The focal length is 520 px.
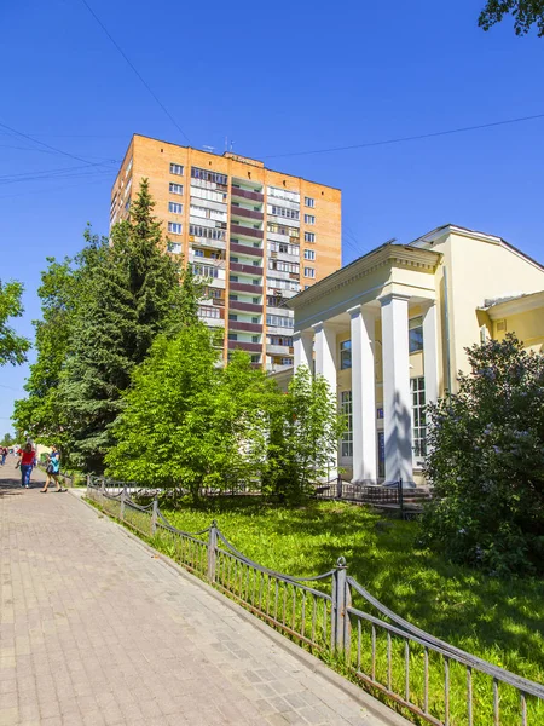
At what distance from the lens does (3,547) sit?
9055 mm

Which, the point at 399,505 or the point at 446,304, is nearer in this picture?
the point at 399,505

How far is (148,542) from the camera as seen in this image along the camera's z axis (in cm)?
944

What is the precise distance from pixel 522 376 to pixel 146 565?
21.4 feet

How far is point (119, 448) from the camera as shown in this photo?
14633 mm

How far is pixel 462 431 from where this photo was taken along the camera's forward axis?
8.69m

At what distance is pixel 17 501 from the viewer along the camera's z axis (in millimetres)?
16578

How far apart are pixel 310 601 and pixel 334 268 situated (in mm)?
56426

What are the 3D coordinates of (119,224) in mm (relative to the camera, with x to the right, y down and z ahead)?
(-7221, -6536, 24766)

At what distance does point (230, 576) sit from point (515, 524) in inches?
172

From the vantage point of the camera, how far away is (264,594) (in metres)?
5.32

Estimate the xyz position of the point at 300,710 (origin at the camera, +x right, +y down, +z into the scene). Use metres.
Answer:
(0.19, 2.28, 3.44)

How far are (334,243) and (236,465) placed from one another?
1985 inches

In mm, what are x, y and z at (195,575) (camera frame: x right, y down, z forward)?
(-1027, 2840, 7020)

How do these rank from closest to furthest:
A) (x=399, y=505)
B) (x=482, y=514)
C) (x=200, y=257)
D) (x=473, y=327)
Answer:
(x=482, y=514) < (x=399, y=505) < (x=473, y=327) < (x=200, y=257)

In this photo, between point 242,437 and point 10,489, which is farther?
point 10,489

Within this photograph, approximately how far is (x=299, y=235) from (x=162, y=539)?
52812 millimetres

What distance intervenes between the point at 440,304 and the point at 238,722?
702 inches

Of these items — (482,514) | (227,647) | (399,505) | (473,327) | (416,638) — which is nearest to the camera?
(416,638)

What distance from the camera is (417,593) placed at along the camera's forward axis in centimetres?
614

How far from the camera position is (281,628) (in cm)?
482

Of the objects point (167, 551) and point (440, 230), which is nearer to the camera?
point (167, 551)

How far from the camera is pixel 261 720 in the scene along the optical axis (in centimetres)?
332
